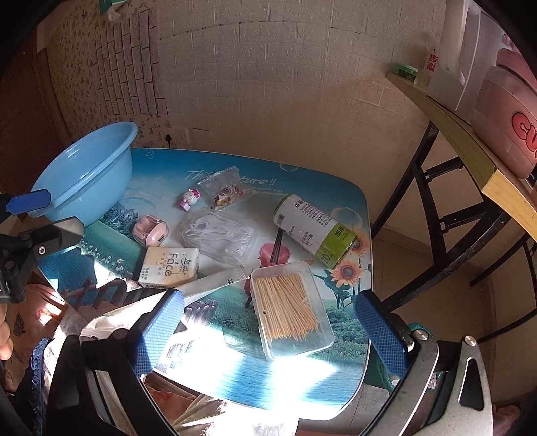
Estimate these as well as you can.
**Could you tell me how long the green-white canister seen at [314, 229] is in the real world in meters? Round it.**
0.09 m end to end.

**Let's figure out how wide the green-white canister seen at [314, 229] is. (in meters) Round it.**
Roughly 0.04 m.

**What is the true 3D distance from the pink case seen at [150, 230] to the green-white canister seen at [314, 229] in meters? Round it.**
Roughly 0.19 m in a straight line.

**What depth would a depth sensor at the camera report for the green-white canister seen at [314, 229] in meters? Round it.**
Close to 0.22 m.

